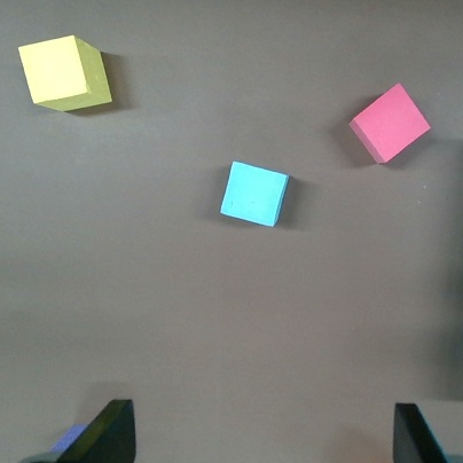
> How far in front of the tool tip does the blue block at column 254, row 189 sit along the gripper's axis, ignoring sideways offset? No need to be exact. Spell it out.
Thirteen inches.
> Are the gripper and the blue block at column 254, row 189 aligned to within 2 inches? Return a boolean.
False
